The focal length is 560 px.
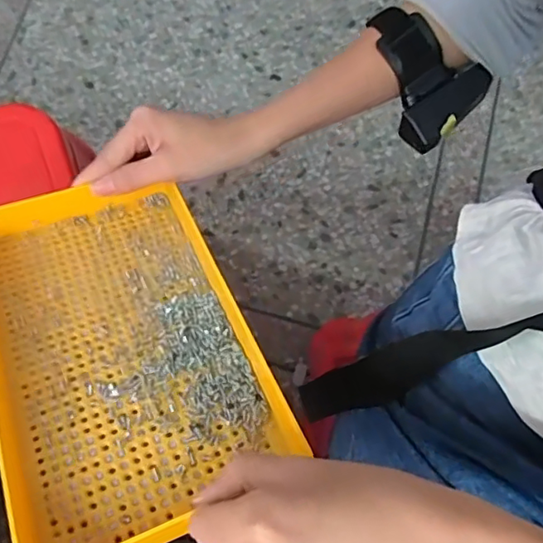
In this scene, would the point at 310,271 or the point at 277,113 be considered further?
the point at 310,271

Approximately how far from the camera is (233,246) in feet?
3.480

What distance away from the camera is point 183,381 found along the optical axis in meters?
0.331

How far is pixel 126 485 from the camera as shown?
0.295 meters

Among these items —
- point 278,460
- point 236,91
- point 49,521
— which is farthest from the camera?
point 236,91

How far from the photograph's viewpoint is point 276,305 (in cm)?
105.2

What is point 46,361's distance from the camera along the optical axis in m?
0.338

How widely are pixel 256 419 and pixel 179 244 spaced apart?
0.143 metres

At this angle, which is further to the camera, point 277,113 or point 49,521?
point 277,113

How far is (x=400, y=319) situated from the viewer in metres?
0.405

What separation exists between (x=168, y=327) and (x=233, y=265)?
71.7 cm

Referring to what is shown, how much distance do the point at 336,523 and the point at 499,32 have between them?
35.8 cm

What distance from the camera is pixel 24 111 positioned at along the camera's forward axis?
59.6cm

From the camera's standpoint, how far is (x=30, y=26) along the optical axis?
1.208 metres

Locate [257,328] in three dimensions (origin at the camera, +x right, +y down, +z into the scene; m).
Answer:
(-0.027, 0.109, 1.055)

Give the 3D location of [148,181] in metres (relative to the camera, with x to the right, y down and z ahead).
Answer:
(-0.088, -0.064, 0.395)

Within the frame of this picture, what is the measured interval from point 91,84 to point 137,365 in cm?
100.8

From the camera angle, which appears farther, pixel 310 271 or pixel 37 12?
pixel 37 12

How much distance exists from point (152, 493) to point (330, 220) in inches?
33.44

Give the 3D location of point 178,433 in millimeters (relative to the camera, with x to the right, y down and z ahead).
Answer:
(-53, 92, 312)

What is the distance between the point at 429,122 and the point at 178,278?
213 mm

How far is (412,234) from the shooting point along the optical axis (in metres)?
1.091

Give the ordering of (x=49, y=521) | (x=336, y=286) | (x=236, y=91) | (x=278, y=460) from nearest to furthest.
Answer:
(x=278, y=460) → (x=49, y=521) → (x=336, y=286) → (x=236, y=91)
